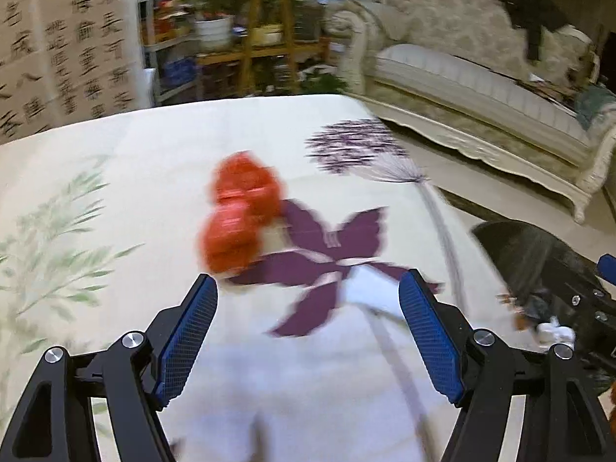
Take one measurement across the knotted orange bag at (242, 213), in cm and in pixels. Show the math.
True span ≈ 7.5 cm
Edges: (230, 270), (254, 161)
Apparent span = √((254 - 230)² + (270 - 161)²) = 112 px
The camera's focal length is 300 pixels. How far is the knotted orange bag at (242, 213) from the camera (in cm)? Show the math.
Depth = focal length × true span / apparent span = 300 × 7.5 / 112 = 20.1 cm
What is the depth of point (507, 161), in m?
1.310
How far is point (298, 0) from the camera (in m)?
1.047
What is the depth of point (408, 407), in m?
0.126
